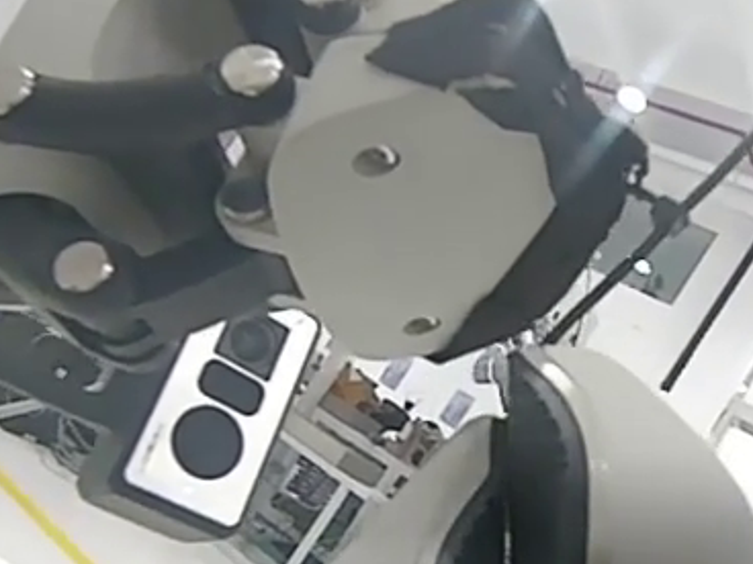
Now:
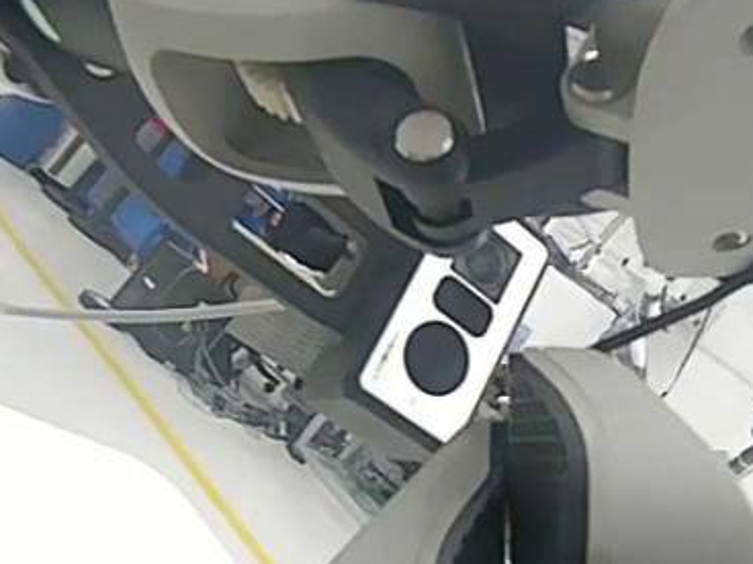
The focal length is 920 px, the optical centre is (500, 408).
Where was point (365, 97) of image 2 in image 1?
[21, 233]
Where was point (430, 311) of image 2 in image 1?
[196, 397]
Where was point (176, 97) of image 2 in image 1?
out of view
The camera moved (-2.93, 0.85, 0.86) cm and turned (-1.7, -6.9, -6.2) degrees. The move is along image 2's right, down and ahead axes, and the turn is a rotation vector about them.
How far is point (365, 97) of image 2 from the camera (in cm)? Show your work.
Match in image 1: (21, 233)
Lens distortion: small
Corrected for the turn = (21, 233) rotated by (1.7, 6.9, 6.2) degrees = (173, 172)
Disparity in x = 173 - 365 = -192 px
Pixels from centre = 173 - 500 = -327 px
Depth = (focal length * move right - pixels from centre * move ahead) / disparity = (920 * (-2.93) - (-327) * 0.86) / (-192) = (-2695.6 - (-281.22)) / (-192) = -2414.38 / (-192) = 12.6 cm
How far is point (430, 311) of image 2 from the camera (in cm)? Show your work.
Match in image 1: (196, 397)
Lens distortion: small
Corrected for the turn = (196, 397) rotated by (1.7, 6.9, 6.2) degrees = (319, 345)
Disparity in x = 319 - 430 = -111 px
Pixels from centre = 319 - 500 = -181 px
Depth = (focal length * move right - pixels from centre * move ahead) / disparity = (920 * (-2.93) - (-181) * 0.86) / (-111) = (-2695.6 - (-155.66)) / (-111) = -2539.94 / (-111) = 22.9 cm
